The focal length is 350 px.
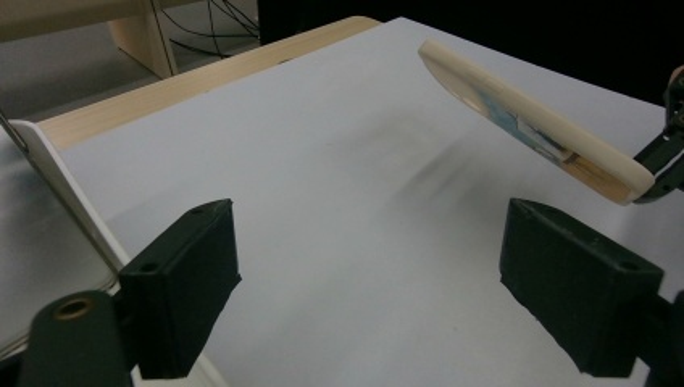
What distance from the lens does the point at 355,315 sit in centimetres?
23.0

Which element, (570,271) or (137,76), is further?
(137,76)

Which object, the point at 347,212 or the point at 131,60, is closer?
the point at 347,212

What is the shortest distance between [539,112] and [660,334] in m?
0.171

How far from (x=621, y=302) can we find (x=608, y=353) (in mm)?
12

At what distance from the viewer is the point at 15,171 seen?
20.1cm

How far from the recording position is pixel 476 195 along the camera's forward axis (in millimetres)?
321

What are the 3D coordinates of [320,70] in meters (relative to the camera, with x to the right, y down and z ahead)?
(-0.029, -0.165, 0.466)

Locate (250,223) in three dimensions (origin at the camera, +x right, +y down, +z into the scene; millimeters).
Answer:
(-72, 23, 277)

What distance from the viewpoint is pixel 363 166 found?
1.103ft

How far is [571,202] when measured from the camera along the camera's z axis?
32.1 cm

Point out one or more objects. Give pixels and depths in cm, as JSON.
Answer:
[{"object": "tray", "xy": [533, 121], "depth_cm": 20.9}]

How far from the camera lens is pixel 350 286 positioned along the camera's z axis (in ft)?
0.804

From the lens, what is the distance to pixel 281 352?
0.209 meters

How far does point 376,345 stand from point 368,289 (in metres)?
0.039

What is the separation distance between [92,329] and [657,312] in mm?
99

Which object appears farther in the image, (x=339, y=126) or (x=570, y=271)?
(x=339, y=126)

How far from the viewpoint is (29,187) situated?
203mm
